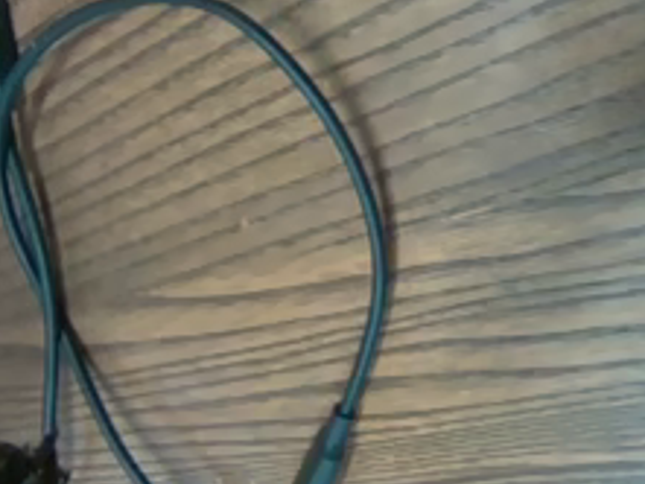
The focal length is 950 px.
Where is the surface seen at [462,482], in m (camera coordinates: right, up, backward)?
(0.040, -0.067, -0.268)

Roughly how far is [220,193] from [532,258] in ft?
0.298

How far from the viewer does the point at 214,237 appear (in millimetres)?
279

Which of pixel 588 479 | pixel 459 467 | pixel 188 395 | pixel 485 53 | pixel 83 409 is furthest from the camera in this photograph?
pixel 83 409

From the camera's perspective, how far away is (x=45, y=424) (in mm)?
342

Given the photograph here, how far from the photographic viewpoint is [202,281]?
0.287 m

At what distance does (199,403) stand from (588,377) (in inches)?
4.94

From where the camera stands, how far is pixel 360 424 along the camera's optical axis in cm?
27.8

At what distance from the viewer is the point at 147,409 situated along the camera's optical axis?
320 millimetres

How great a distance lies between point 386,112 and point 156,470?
0.155 meters

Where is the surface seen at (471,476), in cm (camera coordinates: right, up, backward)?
(4.2, -6.5, -26.5)

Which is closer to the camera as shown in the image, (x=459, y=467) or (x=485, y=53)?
(x=485, y=53)

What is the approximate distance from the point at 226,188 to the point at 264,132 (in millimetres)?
22

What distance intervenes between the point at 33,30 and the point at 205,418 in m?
0.125

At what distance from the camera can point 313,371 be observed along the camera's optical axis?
11.01 inches

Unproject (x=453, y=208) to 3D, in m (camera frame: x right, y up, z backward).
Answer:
(0.033, 0.008, -0.237)

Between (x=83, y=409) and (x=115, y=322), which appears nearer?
(x=115, y=322)

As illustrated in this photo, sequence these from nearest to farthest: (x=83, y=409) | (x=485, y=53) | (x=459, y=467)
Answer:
(x=485, y=53) < (x=459, y=467) < (x=83, y=409)

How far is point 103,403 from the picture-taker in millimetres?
324

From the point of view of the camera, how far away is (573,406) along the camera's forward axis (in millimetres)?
240

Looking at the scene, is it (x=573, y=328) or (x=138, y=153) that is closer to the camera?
(x=573, y=328)

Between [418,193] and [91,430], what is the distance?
0.154m

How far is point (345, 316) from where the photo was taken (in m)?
0.266
